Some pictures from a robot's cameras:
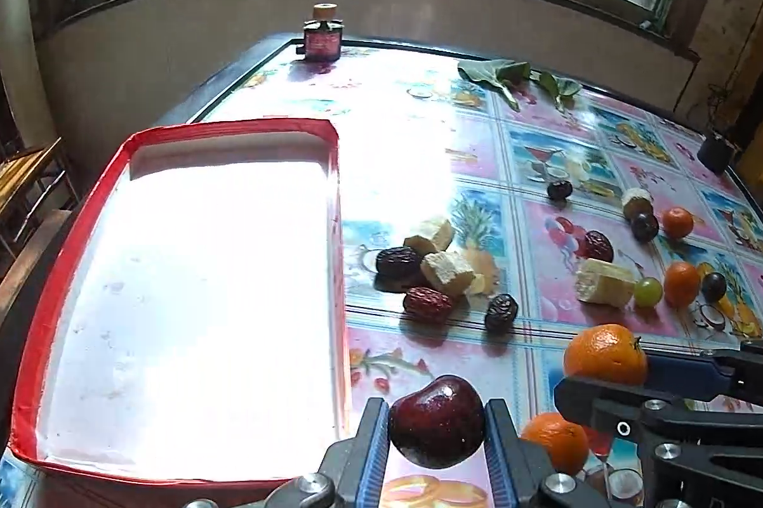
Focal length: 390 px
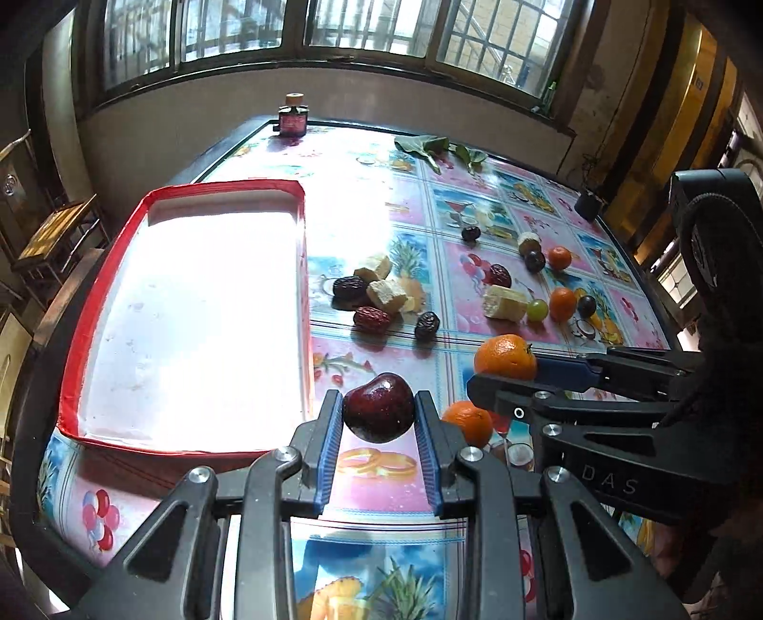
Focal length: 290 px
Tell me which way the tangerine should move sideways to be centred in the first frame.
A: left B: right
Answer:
A
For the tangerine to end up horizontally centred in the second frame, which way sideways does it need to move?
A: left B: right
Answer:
A
